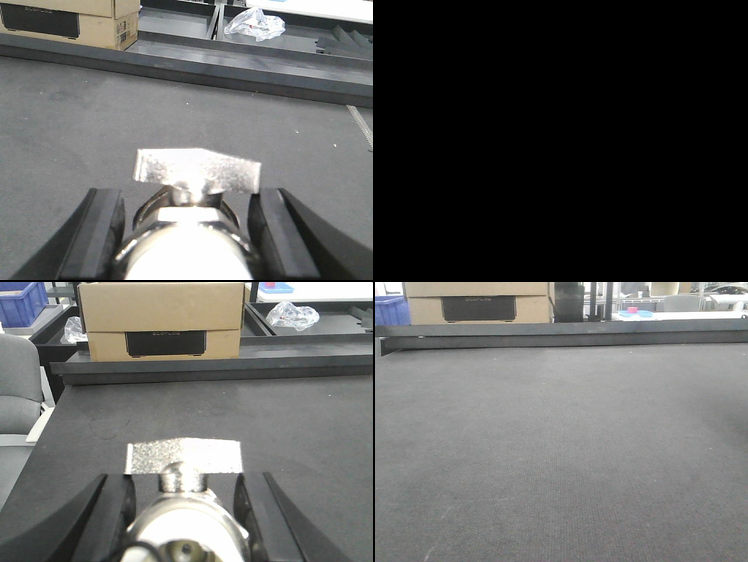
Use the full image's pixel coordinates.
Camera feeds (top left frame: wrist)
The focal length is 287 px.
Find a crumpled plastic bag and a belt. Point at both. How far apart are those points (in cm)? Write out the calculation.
Crumpled plastic bag: at (255, 22), depth ≈ 163.5 cm
Belt: at (87, 116), depth ≈ 74.9 cm
Gap across the image ≈ 86.3 cm
Depth gap = 163.5 - 74.9 = 88.6 cm
Total distance = √(gap across the image² + depth gap²) = √(86.3² + 88.6²) = 123.7 cm
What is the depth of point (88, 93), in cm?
83.2
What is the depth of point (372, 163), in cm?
70.7
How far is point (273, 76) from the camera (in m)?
0.885
